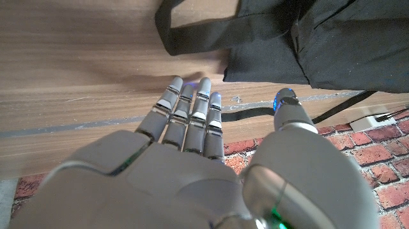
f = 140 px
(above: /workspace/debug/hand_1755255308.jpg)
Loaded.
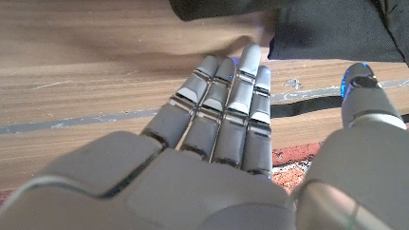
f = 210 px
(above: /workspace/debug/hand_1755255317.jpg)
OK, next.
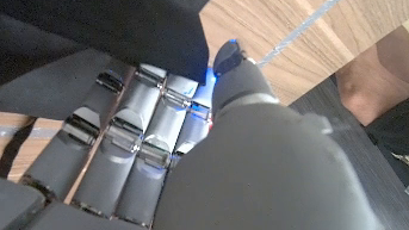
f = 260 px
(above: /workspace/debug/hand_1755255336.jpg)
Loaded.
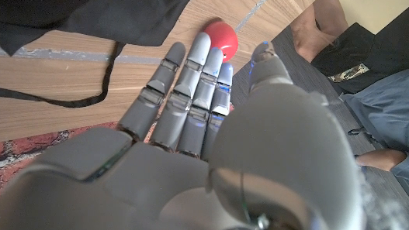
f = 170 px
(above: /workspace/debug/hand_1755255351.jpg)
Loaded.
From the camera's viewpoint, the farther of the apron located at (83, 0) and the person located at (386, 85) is the person.
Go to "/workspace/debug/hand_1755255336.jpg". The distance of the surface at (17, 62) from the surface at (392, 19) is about 51 cm.
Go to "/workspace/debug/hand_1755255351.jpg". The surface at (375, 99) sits 79 cm from the camera.
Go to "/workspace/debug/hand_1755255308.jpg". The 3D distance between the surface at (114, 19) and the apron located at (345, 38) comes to 25 cm.
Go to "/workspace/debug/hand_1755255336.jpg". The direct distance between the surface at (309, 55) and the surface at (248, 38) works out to 15 cm.
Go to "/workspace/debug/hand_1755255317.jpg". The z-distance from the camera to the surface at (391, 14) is 13 cm.
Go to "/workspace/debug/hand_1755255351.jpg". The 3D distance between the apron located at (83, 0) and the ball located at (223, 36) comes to 23 cm.
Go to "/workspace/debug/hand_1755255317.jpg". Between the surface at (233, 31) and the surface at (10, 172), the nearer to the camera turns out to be the surface at (233, 31).
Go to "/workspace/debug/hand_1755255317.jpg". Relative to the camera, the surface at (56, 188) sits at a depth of 6 cm.
